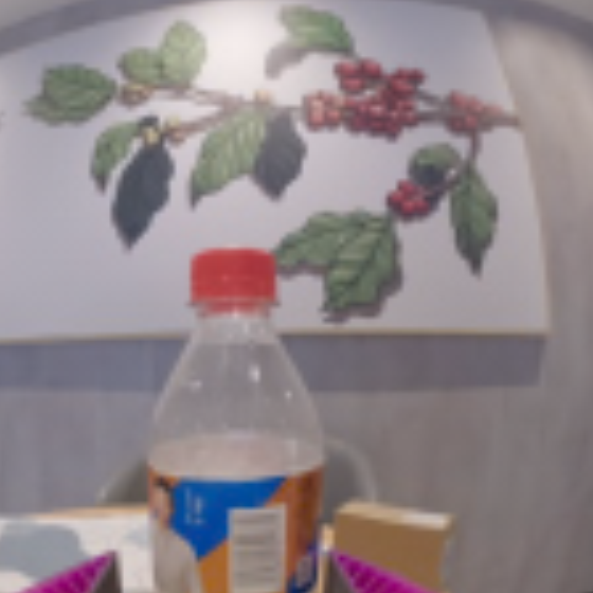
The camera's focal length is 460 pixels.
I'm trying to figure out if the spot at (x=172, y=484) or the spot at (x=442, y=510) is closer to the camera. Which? That would be the spot at (x=172, y=484).
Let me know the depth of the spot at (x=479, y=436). It's about 1.30 m away.
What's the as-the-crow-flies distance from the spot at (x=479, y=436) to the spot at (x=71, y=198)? About 1.47 m, straight-line.
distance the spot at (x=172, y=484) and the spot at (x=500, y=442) Close to 1.40 m.
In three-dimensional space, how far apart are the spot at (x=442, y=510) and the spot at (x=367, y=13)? ~1.66 m
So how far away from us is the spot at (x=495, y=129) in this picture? About 1.34 m from the camera.
